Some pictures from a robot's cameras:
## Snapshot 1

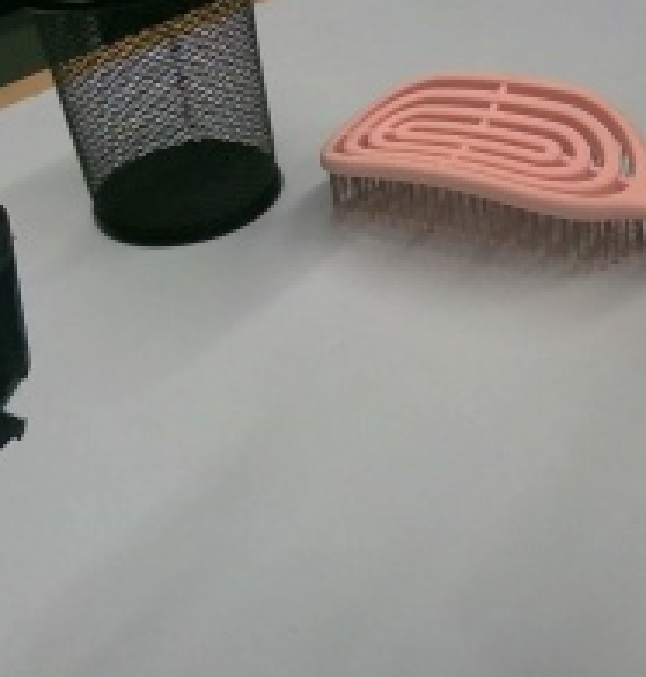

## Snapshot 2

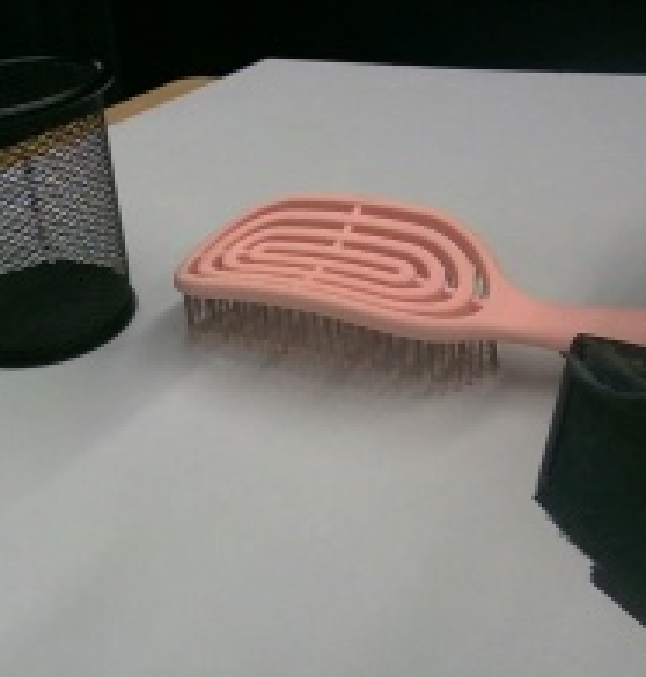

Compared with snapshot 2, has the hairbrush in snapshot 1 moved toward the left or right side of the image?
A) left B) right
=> B
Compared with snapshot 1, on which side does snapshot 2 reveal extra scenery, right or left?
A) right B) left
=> A
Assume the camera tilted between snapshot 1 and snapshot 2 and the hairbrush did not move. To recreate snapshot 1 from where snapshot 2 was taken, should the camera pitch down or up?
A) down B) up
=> A
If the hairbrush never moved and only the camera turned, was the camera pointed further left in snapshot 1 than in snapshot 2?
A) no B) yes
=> B
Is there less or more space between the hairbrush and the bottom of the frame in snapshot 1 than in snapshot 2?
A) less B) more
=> B
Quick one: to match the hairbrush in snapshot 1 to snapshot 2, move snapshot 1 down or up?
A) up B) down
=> B
